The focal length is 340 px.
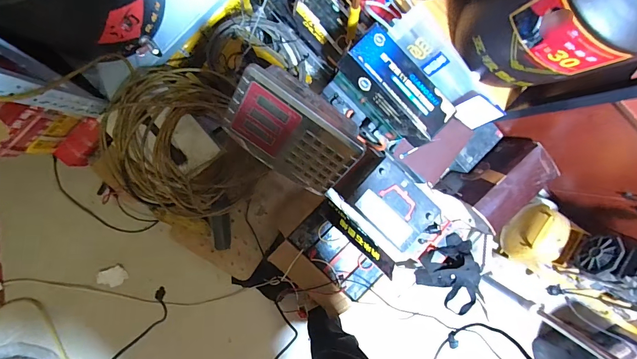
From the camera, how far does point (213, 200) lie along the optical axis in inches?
40.82

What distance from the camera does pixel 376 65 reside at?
862mm

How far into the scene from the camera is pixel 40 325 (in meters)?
1.181

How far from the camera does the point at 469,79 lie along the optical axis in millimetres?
901

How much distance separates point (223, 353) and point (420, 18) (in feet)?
4.182

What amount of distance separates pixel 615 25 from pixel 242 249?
1.072m

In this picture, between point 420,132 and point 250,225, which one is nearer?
point 420,132

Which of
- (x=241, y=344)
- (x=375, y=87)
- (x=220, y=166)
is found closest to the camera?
(x=375, y=87)

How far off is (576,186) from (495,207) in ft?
1.254

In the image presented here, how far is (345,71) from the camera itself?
911mm

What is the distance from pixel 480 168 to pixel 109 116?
1.133 meters

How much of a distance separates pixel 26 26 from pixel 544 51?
1057 millimetres

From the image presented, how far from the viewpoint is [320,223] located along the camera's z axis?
1.069m

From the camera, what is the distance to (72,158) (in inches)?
39.16

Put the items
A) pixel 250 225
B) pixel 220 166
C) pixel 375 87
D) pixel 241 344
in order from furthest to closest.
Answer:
pixel 241 344, pixel 250 225, pixel 220 166, pixel 375 87

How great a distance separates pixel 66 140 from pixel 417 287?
1420mm

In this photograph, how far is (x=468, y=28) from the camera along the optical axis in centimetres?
89.1

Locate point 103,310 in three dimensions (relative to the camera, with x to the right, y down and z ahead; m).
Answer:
(-0.751, 0.457, 1.194)

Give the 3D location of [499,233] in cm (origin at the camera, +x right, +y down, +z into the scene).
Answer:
(68.5, 20.4, 129.4)

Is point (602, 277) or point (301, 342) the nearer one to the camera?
point (602, 277)

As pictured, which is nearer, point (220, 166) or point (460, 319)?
point (220, 166)

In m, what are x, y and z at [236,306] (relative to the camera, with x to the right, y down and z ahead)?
(-0.303, 0.467, 1.262)

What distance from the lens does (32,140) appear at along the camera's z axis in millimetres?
858
